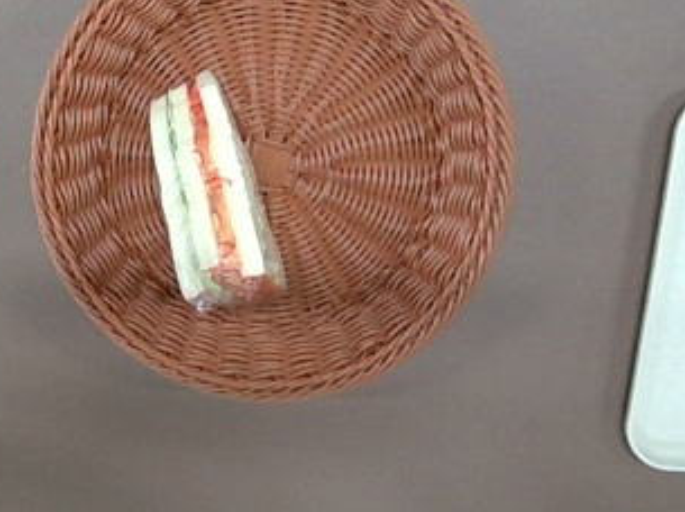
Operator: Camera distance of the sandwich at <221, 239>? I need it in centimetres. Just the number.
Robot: 48.1
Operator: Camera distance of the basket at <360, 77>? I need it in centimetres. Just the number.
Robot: 55.3
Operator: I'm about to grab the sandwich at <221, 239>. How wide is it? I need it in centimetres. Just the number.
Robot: 5.6
